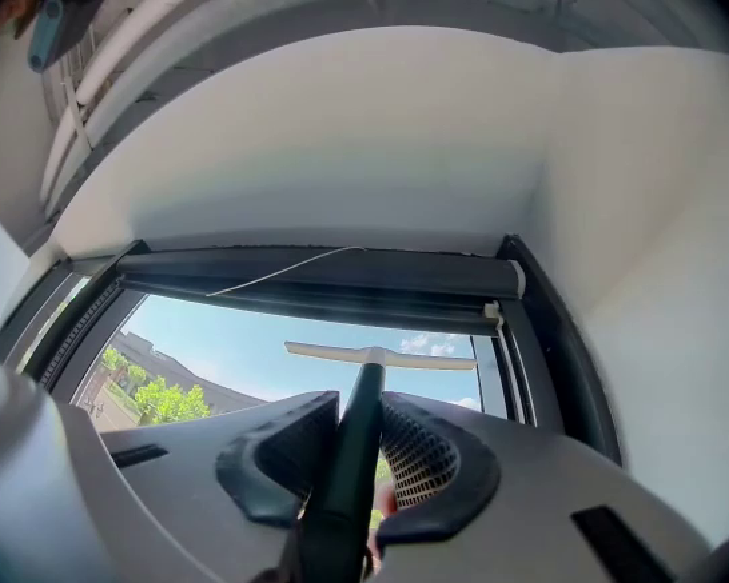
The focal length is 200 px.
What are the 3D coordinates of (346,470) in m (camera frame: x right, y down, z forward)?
(-0.007, 0.078, 0.071)

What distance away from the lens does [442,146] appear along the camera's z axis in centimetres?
21.3

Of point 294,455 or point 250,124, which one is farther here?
point 250,124

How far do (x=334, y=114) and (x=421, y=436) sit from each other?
12.41 inches

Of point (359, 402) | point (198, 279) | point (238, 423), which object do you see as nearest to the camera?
point (238, 423)

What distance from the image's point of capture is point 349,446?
0.274ft

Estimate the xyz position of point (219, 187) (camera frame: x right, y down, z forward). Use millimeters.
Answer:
(-252, -183, 284)

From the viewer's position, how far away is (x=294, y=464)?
65mm

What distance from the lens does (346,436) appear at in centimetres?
8.9

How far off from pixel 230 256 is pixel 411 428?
1.054ft

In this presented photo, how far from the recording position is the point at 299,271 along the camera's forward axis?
25.2 centimetres

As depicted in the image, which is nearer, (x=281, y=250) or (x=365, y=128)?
(x=365, y=128)

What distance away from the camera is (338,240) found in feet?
1.11

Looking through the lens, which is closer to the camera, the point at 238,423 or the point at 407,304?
the point at 238,423

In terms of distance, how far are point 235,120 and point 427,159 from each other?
0.28 metres

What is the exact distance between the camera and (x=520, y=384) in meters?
0.16

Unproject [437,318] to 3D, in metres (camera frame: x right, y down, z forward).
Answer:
(0.082, 0.030, 0.220)

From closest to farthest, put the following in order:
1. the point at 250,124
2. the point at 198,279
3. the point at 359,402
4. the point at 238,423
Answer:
the point at 238,423 < the point at 359,402 < the point at 250,124 < the point at 198,279

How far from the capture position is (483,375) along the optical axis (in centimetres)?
22.1

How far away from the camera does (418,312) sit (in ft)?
0.73

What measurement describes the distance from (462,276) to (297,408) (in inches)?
8.78

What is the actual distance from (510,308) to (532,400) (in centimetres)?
10.7

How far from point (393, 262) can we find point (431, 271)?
0.05m
